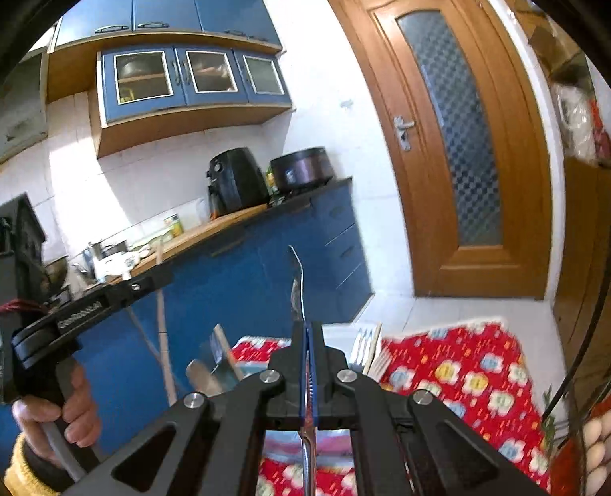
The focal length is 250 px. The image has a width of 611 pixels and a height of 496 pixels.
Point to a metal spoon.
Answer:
(299, 284)

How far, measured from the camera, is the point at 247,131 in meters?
1.467

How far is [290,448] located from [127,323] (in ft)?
1.747

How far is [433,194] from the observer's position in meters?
1.117

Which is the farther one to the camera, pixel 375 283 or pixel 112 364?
pixel 375 283

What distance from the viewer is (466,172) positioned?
975mm

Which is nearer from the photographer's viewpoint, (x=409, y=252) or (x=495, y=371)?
(x=495, y=371)

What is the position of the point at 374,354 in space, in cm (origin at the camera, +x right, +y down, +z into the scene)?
(6.3, 9.6, 20.1)

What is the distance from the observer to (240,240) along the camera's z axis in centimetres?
80.2

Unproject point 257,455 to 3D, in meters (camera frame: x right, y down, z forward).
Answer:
(-0.014, 0.059, 0.050)

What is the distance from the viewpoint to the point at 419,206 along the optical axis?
3.892ft

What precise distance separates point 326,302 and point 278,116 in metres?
1.212

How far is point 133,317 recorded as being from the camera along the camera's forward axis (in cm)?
51.1

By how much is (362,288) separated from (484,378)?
1255 millimetres

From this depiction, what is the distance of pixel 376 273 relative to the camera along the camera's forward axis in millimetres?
1543

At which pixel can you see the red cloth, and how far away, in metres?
[463, 372], 0.275 metres

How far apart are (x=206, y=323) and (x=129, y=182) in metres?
0.785

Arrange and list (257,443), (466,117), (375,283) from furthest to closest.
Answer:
(375,283)
(466,117)
(257,443)

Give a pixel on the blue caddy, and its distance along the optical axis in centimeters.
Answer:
[228,364], 26.4 centimeters

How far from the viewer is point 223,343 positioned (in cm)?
26.8
